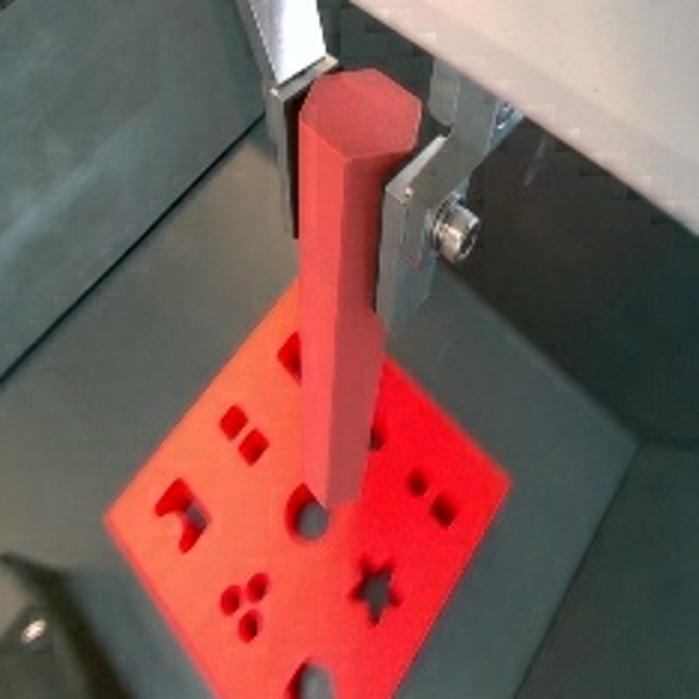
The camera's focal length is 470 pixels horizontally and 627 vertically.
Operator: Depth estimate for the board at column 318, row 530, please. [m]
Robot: 0.393
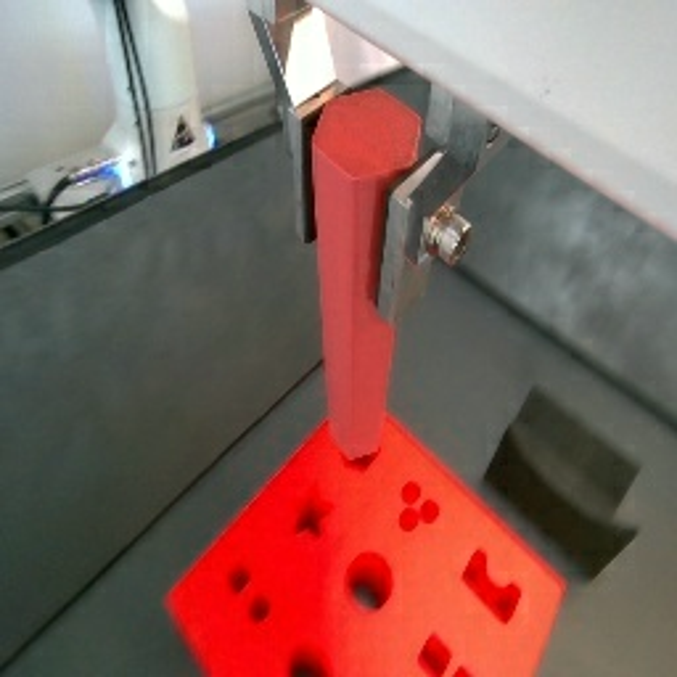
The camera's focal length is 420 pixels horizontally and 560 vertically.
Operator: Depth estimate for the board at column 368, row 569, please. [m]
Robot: 0.356
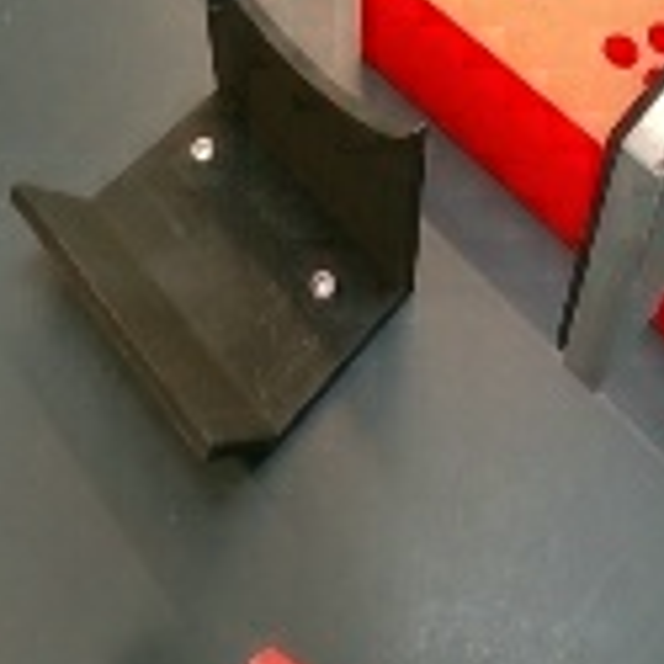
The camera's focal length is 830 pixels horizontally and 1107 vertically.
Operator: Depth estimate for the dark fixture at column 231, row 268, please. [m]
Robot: 0.340
